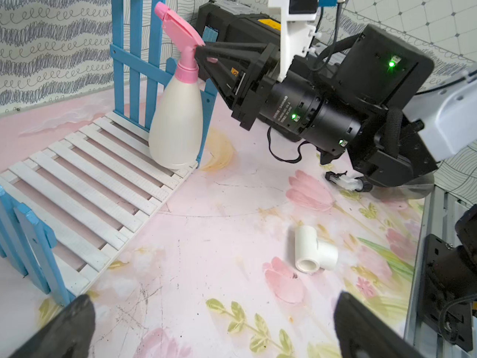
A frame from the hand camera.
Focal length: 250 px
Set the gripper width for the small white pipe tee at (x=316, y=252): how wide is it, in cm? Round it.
Roughly 6 cm.
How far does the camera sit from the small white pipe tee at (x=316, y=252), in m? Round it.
Somewhere near 0.37 m.
